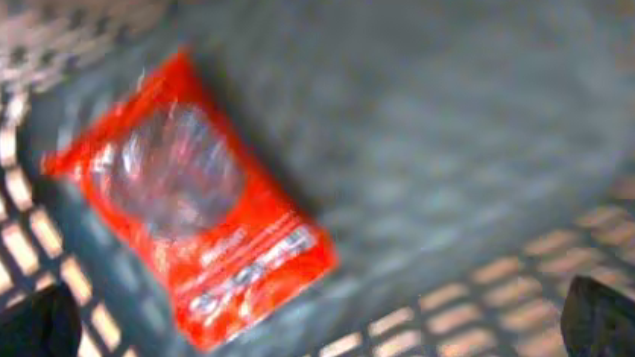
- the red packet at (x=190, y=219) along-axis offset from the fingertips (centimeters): 18.1
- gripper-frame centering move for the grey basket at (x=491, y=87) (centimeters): right by 10.2 and down by 3.6
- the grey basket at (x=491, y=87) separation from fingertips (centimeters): 24.0
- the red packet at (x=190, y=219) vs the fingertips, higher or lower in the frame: higher
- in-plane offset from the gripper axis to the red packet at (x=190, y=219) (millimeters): left by 84 and down by 111
